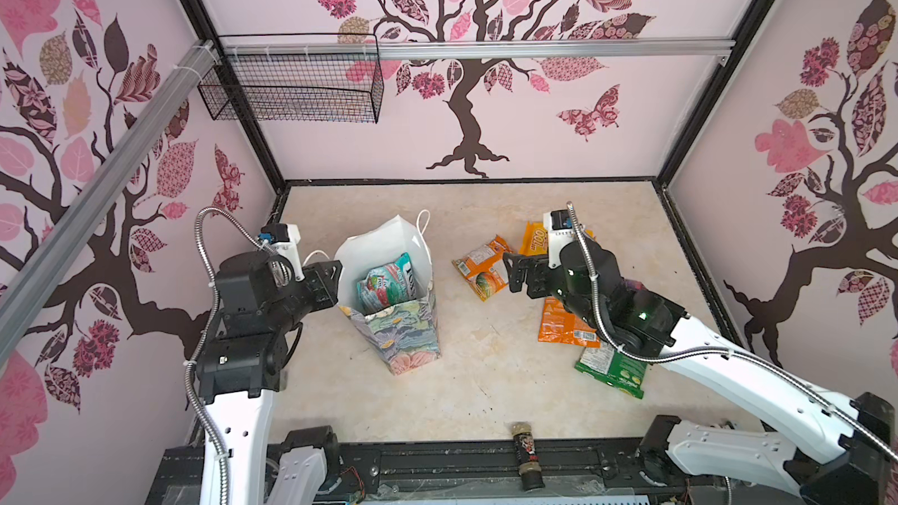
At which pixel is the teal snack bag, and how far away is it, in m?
(395, 285), 0.889 m
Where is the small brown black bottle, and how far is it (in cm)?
(522, 432), 76.7 cm
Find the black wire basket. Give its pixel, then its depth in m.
(264, 75), 0.956 m
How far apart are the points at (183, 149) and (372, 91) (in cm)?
40.8
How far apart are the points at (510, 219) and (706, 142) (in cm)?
57.3
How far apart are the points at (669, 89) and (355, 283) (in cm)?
94.8
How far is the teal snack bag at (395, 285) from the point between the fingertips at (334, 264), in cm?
20.9
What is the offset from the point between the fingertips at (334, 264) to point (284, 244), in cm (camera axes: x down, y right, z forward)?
-4.2, -4.3, -10.1
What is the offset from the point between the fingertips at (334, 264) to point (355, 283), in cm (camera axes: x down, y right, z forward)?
5.2, 0.6, 12.5
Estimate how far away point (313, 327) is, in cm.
93.3
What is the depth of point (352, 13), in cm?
89.2
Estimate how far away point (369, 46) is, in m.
0.925
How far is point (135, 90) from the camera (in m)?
0.710
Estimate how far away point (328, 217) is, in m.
1.140
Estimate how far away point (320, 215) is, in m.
1.150
